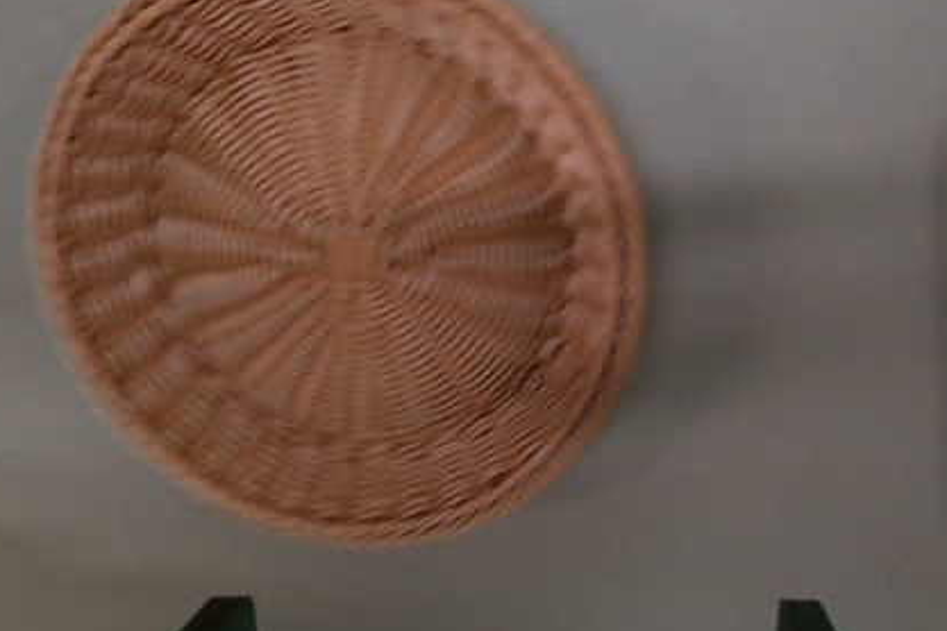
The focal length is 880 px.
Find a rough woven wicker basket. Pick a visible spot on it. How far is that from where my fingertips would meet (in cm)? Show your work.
Where the fingertips would meet: pixel (524, 612), depth ≈ 16.3 cm
Rough woven wicker basket: pixel (339, 221), depth ≈ 44.7 cm
Ahead = object depth - fingertip depth = 44.7 - 16.3 = 28.4 cm
Right of the fingertips ≈ -11.5 cm
Down from the fingertips ≈ -10.8 cm
Total distance = sqrt(ahead^2 + right^2 + down^2) = sqrt(28.4^2 + (-11.5)^2 + (-10.8)^2) = 32.5 cm
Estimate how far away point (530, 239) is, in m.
0.445
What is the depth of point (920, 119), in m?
0.434
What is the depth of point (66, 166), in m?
0.407
